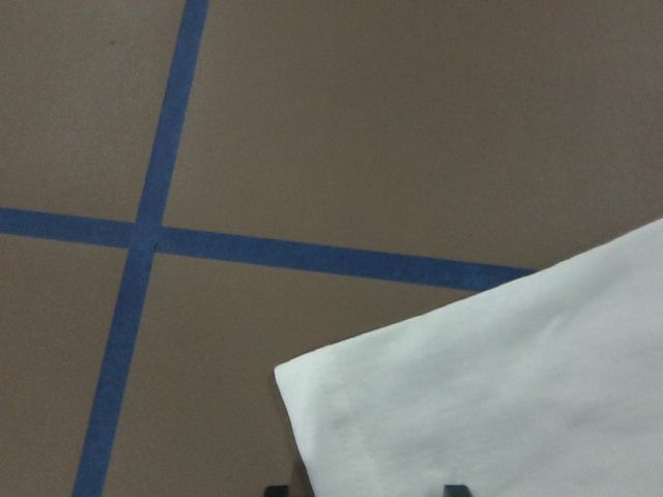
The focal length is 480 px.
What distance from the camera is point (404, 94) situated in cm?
18.2

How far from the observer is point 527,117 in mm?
177

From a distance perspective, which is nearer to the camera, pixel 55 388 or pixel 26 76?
pixel 55 388

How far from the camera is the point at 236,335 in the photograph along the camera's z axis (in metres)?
0.164

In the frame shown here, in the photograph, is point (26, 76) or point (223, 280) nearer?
point (223, 280)

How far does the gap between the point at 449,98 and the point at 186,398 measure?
0.142 meters

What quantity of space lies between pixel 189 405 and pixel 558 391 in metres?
0.120

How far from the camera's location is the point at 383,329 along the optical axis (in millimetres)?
162

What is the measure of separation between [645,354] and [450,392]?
0.211 feet

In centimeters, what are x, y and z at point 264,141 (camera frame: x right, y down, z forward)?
(-2.5, -4.1, 18.0)

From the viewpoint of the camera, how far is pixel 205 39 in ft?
0.630

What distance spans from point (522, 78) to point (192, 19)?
13.2 cm

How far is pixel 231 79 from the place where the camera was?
0.187 m

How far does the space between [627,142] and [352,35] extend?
0.359ft

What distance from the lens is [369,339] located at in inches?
6.34

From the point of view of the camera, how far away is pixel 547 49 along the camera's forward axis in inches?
7.22

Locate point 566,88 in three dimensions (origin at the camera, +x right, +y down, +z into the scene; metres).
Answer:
(0.087, -0.061, 0.179)

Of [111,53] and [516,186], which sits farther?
[111,53]

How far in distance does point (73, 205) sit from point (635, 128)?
0.208 metres

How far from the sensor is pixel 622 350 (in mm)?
156

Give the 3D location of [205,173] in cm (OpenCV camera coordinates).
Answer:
(-4.7, -2.9, 17.9)
